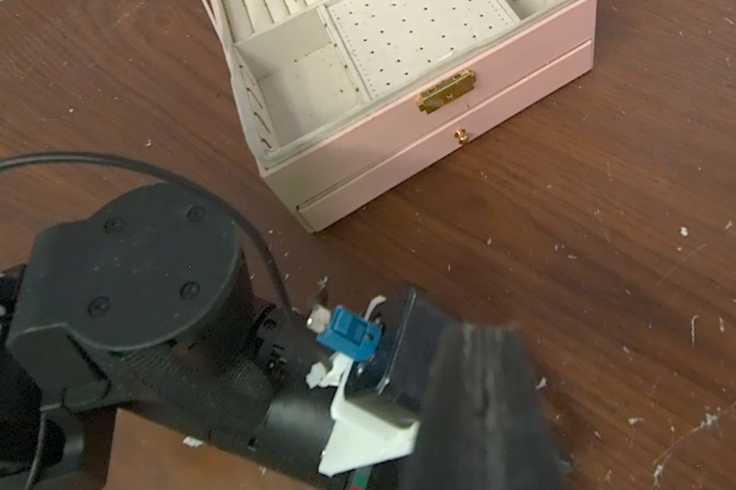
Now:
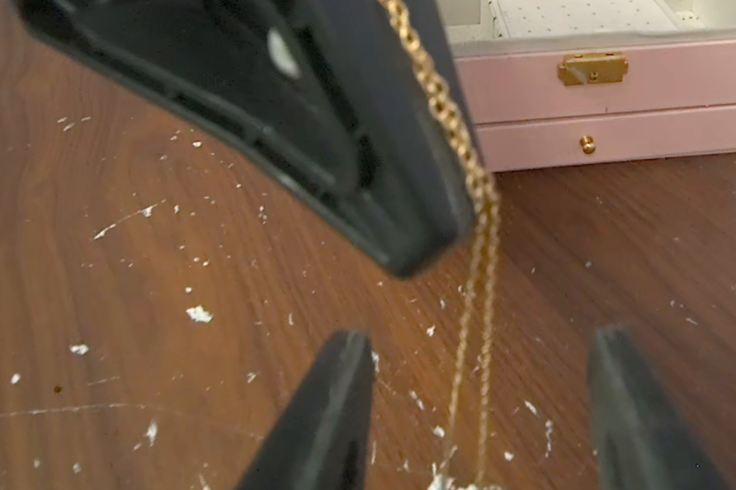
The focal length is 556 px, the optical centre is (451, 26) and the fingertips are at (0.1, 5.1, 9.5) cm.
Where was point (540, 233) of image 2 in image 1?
[445, 228]
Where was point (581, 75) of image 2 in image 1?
[438, 102]
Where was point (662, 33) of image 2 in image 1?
[495, 35]
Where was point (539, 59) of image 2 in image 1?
[399, 106]
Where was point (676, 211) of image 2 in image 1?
[544, 159]
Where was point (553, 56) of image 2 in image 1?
[410, 98]
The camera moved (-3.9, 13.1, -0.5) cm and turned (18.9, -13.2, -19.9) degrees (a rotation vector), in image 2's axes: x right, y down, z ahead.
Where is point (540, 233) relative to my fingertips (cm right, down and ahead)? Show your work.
In image 1: (445, 228)
Lens distortion: small
Corrected for the turn = (445, 228) rotated by (-18.9, 13.2, 19.9) degrees = (465, 480)
Shift in y = 480 - 233 = 247 px
Pixels from centre = 480 - 26 = 454 px
Depth = (focal length × move down - pixels from centre × move ahead) / shift = (556 × 13.1 - 454 × (-0.5)) / 247 = (7283.6 - (-227)) / 247 = 7510.6 / 247 = 30.4 cm
Right of the camera ≈ 4.9 cm
Down from the camera ≈ 10.5 cm
Offset = (right, down, depth) - fingertips = (4.9, 10.5, 30.4) - (0.1, 5.1, 9.5) = (4.8, 5.4, 20.9) cm
Would the fingertips close on that exact spot? no
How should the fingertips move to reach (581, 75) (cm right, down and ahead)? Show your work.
In image 1: (438, 102)
Lens distortion: small
Corrected for the turn = (438, 102) rotated by (-18.9, 13.2, 19.9) degrees = (508, 319)
Shift in y = 319 - 75 = 244 px
Pixels from centre = 319 - 26 = 293 px
Depth = (focal length × move down - pixels from centre × move ahead) / shift = (556 × 13.1 - 293 × (-0.5)) / 244 = (7283.6 - (-146.5)) / 244 = 7430.1 / 244 = 30.5 cm
Right of the camera ≈ 7.1 cm
Down from the camera ≈ 2.5 cm
Offset = (right, down, depth) - fingertips = (7.1, 2.5, 30.5) - (0.1, 5.1, 9.5) = (7.0, -2.6, 21.0) cm
Would the fingertips close on that exact spot? no
